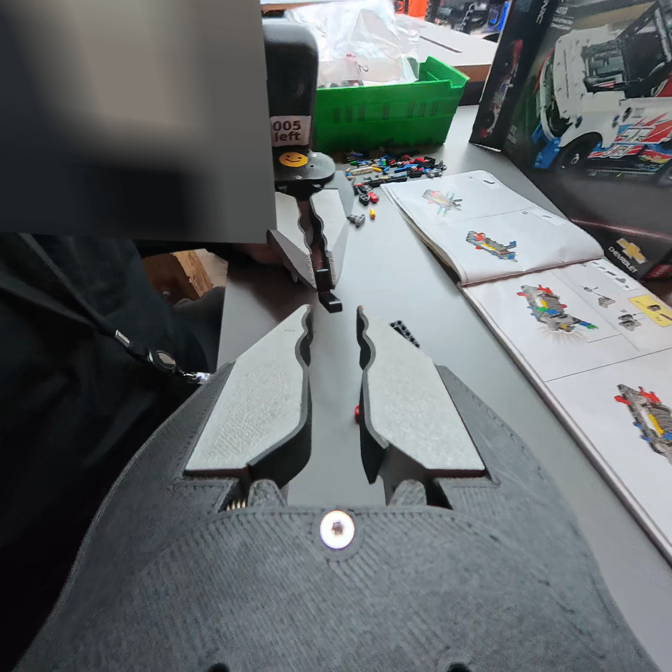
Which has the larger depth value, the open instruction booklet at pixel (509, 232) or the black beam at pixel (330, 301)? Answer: The open instruction booklet
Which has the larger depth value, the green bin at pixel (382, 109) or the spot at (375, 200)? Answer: The green bin at pixel (382, 109)
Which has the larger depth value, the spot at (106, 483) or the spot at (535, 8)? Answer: The spot at (535, 8)
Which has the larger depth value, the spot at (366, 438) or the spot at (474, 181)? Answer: The spot at (474, 181)
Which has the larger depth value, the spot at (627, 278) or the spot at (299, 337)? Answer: The spot at (627, 278)
